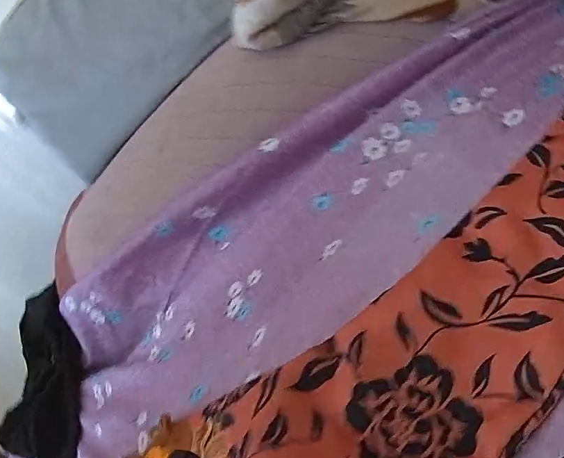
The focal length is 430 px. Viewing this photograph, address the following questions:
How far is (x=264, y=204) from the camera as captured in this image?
0.523 m

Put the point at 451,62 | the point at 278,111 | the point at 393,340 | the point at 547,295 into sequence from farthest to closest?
1. the point at 278,111
2. the point at 451,62
3. the point at 393,340
4. the point at 547,295

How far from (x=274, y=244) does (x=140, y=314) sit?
10.74 inches

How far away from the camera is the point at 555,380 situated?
0.537 ft

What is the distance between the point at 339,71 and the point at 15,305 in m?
1.687

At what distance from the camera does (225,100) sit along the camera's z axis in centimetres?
54.6

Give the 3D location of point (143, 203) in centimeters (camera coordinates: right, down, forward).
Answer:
(-19.4, -4.1, 57.7)

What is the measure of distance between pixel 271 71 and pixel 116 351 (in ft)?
1.564

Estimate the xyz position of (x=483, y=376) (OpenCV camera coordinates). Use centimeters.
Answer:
(10.3, 7.4, 19.2)

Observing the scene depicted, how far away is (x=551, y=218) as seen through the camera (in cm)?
22.7

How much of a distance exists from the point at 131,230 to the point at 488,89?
0.478 m

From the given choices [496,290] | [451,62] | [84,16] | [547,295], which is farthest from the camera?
[84,16]

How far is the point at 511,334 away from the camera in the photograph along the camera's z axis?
19.6 centimetres

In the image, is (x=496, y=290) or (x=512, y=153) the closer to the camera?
(x=496, y=290)

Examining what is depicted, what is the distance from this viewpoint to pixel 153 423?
0.423 m

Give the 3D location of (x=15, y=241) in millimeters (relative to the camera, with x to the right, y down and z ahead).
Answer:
(-1271, -23, 1741)

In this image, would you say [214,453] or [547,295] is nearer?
[547,295]

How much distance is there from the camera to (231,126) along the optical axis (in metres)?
0.535

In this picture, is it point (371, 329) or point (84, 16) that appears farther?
point (84, 16)

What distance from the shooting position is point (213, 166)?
536 mm

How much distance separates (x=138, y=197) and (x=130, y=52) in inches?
9.89

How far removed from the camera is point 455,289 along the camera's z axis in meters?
0.242

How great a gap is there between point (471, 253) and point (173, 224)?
406 millimetres
